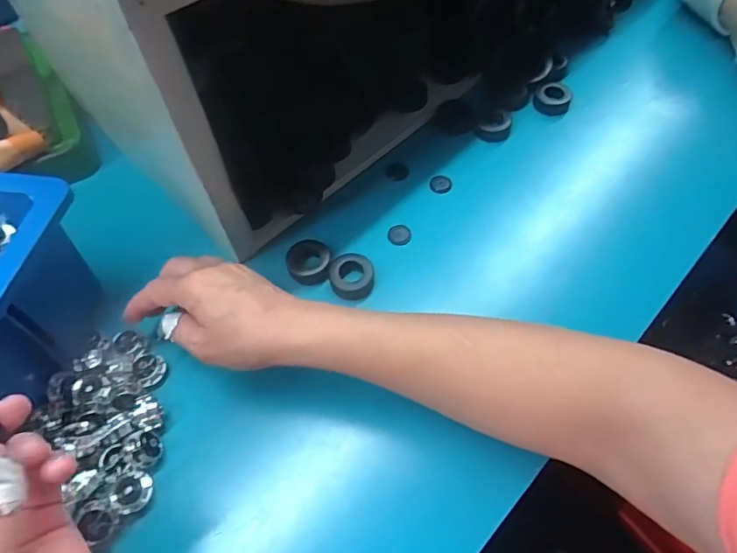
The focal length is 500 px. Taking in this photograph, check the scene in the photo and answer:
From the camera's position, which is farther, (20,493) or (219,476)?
(219,476)

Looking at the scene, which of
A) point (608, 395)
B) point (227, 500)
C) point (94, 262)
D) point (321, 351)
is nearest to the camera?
point (608, 395)

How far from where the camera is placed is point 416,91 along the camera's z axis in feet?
1.765

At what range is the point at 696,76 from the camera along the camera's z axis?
65.9 centimetres

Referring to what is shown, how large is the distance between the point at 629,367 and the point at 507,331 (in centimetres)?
6.7

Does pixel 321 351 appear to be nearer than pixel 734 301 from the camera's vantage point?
Yes

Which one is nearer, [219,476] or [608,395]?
[608,395]

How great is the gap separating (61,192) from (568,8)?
0.683 metres

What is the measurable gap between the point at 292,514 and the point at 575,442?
199mm

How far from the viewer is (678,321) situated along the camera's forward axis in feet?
2.131

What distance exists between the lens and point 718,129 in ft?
2.046

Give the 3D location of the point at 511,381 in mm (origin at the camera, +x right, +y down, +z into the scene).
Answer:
(82, 61, 287)

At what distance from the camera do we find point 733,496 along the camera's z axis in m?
0.211

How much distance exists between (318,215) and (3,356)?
0.870 feet

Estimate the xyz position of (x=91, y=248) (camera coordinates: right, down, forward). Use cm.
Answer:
(-28.0, -2.9, 50.6)

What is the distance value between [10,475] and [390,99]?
0.450 meters

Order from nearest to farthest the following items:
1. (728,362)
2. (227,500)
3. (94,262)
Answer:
(227,500), (94,262), (728,362)

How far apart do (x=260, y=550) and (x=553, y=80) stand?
53.8cm

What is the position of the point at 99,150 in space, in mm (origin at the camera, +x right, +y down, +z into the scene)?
(-277, -130, 514)

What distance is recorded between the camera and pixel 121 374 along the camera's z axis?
0.367m

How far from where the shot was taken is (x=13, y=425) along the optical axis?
0.785 ft

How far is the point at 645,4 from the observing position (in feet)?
2.379

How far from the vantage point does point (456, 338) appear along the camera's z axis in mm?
295
